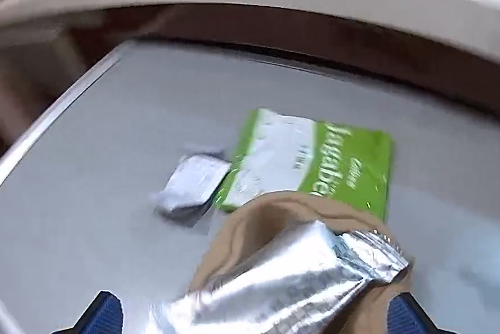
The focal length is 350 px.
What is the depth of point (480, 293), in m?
0.183
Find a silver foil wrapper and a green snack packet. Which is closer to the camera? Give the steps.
Silver foil wrapper: at (279, 313), depth ≈ 14.9 cm
Green snack packet: at (313, 166), depth ≈ 24.2 cm
Depths: 14.9 < 24.2
Answer: silver foil wrapper
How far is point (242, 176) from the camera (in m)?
0.246
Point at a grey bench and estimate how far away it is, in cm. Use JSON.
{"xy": [76, 234], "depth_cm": 26.4}
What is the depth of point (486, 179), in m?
0.226
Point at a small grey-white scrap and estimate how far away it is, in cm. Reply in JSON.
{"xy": [195, 183], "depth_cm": 26.1}
